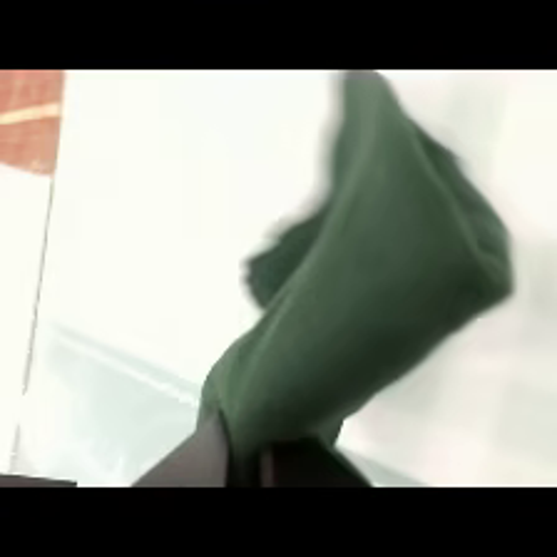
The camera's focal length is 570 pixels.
Operator: How far does point 401,411 lie from the point of view of this shot?
Robot: 381 mm
Operator: the depth at point 523,177?
Robot: 328 mm
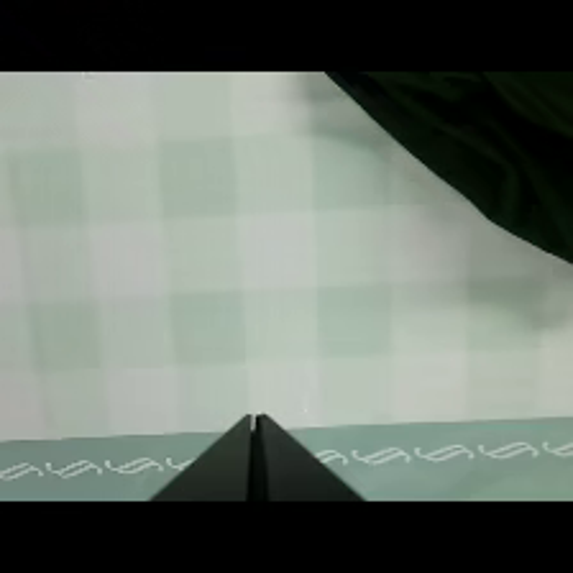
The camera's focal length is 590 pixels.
Operator: How far does point 341,333 lie from the point of view of this shot?
Robot: 330 mm
Operator: the depth at point 459,436?
Robot: 340 mm
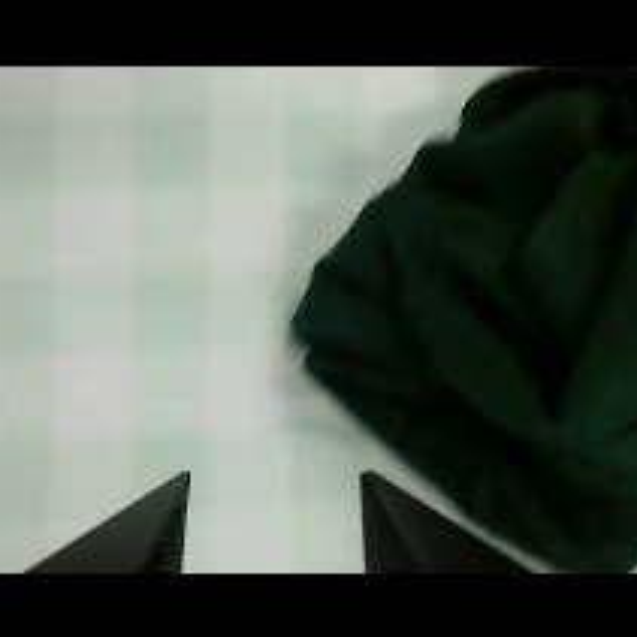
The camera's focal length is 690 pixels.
Operator: How far does point 306,134 lie from the point of view of this shot?
Robot: 384 mm
Operator: the depth at point 372,185?
Robot: 383 mm
